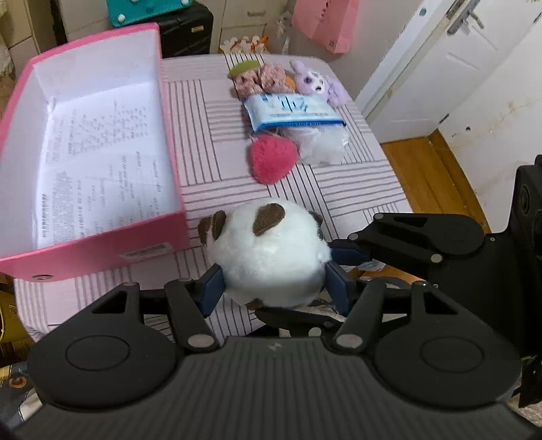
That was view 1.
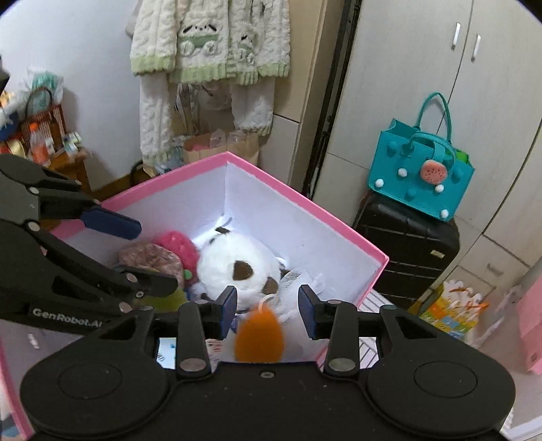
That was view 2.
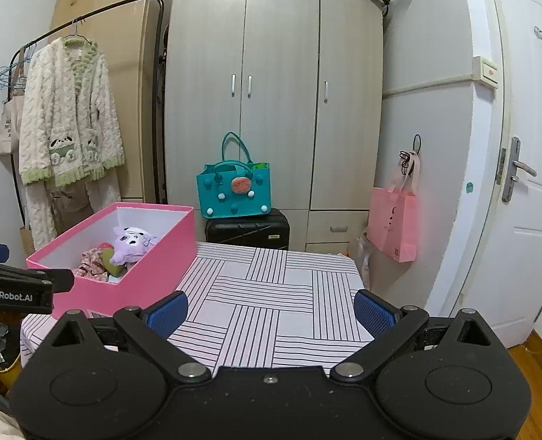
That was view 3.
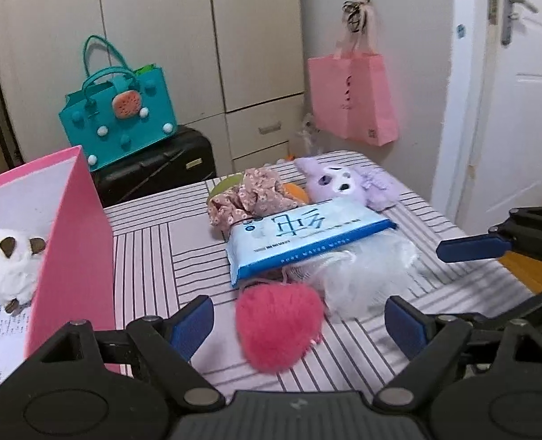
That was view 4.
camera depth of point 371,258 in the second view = 20.1 centimetres
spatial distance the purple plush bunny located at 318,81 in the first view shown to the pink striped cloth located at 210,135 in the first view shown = 20.3 centimetres
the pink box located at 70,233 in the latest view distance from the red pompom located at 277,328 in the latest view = 16.0 centimetres
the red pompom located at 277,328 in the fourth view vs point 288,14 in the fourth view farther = point 288,14 in the fourth view
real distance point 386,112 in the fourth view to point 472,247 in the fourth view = 74.6 centimetres
